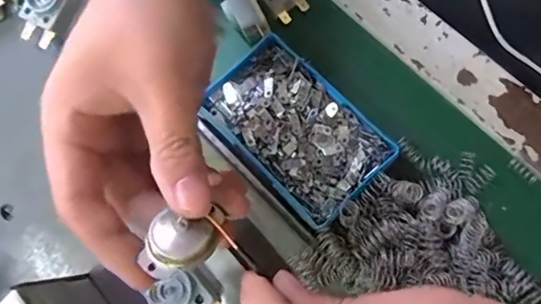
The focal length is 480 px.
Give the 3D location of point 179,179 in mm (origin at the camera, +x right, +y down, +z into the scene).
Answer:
(-34, 10, 183)

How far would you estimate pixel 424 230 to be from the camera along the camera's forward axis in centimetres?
26.7

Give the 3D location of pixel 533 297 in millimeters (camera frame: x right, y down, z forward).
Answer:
(149, 82, 264)

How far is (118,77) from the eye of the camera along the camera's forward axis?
18.6cm

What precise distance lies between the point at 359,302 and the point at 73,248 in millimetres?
190

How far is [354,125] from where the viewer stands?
0.297m

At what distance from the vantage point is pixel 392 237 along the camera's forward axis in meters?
0.258

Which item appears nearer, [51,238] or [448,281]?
[448,281]

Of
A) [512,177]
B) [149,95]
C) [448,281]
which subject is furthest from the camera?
[512,177]

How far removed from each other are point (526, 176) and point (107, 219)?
0.789 feet

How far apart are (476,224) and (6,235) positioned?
28.1 cm

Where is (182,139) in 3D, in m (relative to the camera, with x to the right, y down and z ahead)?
(-0.033, -0.005, 0.186)

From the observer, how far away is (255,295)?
0.173m

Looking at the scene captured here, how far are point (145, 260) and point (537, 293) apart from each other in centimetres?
21.6

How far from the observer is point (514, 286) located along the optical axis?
0.266 metres

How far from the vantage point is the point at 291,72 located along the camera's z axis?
0.304 metres

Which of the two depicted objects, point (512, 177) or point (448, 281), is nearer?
point (448, 281)

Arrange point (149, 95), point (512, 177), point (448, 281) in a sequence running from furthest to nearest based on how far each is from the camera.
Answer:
1. point (512, 177)
2. point (448, 281)
3. point (149, 95)

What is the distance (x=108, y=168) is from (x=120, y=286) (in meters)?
0.094

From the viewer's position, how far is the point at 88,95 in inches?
7.42

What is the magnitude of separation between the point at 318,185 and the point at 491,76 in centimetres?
13.5

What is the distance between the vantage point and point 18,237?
306 mm

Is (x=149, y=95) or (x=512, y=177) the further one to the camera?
(x=512, y=177)
